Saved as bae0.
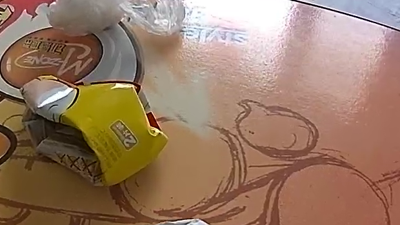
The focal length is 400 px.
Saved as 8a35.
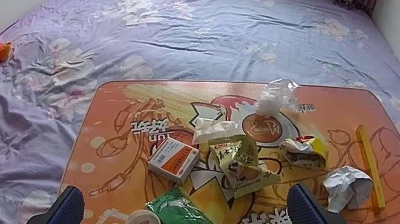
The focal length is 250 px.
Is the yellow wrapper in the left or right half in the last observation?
right
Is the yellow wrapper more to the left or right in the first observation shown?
left
